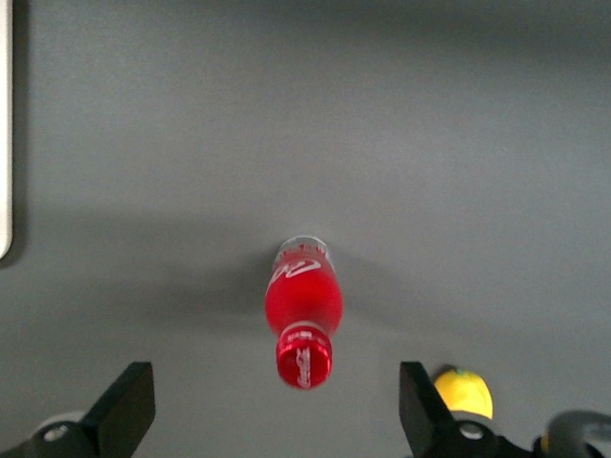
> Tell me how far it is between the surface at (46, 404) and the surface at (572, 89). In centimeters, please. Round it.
57 cm.
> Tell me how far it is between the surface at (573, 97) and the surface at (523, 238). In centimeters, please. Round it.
13 cm.
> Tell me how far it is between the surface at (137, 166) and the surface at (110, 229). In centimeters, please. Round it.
6 cm.
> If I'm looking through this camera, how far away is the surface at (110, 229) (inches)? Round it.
15 in.
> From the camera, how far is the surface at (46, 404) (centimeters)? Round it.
40 cm.
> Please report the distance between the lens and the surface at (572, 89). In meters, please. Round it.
0.36 m.
